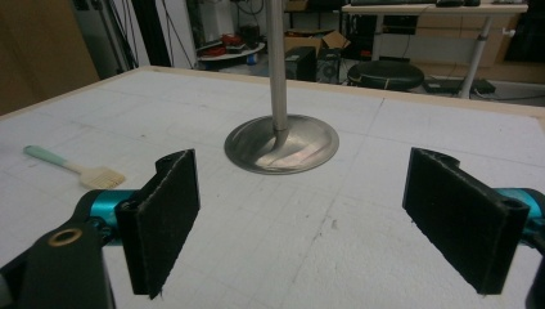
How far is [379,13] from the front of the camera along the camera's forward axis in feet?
4.713

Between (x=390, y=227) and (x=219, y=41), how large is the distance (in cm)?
325.5

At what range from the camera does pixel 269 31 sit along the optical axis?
0.947 feet

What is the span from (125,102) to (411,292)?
542 millimetres

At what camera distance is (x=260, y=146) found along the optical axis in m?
0.348

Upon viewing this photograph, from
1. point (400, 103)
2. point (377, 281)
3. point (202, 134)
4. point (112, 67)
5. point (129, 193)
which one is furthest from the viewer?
point (112, 67)

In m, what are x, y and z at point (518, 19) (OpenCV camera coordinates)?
(1.629, -0.886, 1.841)

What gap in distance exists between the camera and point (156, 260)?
68 millimetres

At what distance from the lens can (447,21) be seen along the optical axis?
187.0 centimetres

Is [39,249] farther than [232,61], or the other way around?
[232,61]

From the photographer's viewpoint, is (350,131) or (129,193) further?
(350,131)

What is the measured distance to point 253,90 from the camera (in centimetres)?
53.0

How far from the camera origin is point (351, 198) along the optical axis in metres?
0.269

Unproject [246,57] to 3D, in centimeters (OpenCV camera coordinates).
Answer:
(-30.1, -110.8, 320.3)

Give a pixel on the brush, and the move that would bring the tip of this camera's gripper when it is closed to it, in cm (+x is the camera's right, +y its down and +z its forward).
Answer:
(76, 169), offset (-25.3, 1.3, 23.3)

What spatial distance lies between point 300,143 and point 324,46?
8.079 ft

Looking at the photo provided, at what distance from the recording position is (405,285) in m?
0.193

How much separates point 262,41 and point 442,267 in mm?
3595
